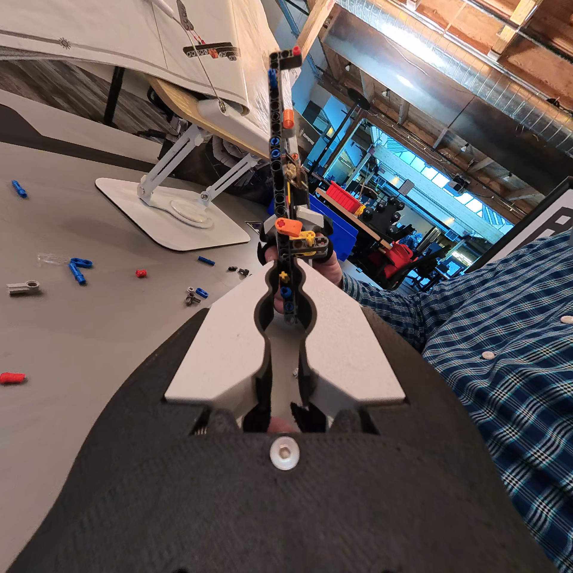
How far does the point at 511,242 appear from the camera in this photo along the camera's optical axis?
0.650 metres

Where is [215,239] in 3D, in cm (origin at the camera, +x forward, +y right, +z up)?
(41.0, -12.2, 8.0)

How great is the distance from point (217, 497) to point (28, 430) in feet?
0.525

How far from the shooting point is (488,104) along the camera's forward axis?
320.3 centimetres

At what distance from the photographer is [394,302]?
17.81 inches

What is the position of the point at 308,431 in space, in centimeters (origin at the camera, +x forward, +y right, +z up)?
(23.1, 2.1, -14.0)

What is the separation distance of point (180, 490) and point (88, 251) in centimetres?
27.7

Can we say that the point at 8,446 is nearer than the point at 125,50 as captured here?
Yes

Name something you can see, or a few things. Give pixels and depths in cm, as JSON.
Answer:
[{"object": "smooth grey table", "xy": [93, 325], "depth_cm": 19.1}]

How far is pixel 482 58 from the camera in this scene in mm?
2807

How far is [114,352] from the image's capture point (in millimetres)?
185

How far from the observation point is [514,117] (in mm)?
2876

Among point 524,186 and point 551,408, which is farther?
point 524,186

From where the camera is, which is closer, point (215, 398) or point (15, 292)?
point (215, 398)

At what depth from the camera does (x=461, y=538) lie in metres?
0.039

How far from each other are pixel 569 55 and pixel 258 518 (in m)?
4.265

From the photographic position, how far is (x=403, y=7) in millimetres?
2944

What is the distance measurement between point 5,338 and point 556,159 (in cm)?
498.7
